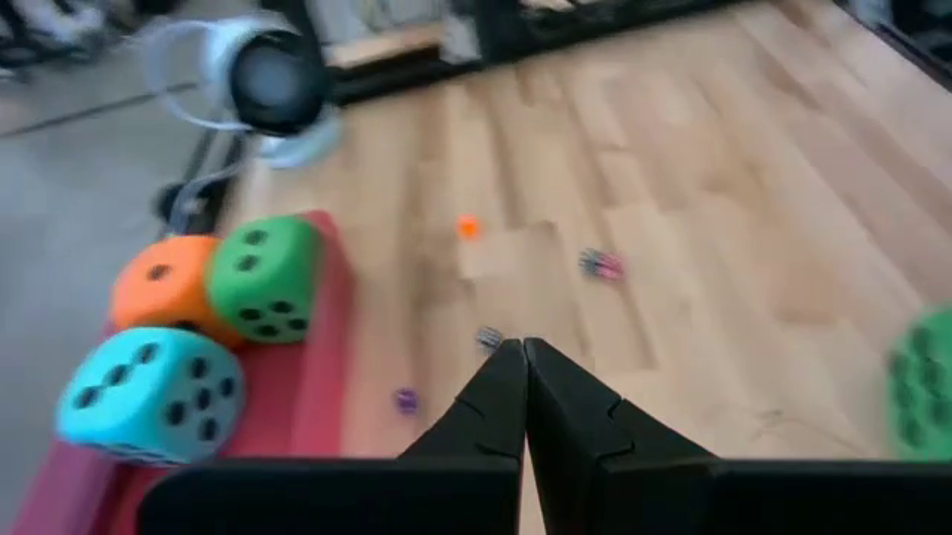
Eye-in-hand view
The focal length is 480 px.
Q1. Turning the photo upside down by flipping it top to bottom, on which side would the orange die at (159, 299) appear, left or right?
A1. left

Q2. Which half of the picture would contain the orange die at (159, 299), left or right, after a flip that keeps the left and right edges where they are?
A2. left

